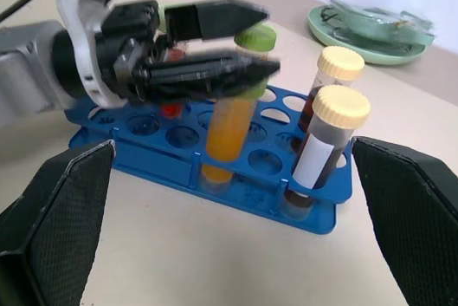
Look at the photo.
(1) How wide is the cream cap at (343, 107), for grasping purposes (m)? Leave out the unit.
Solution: 0.033
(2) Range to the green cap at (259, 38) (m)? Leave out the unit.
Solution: 0.264
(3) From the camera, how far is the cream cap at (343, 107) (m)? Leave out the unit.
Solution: 0.209
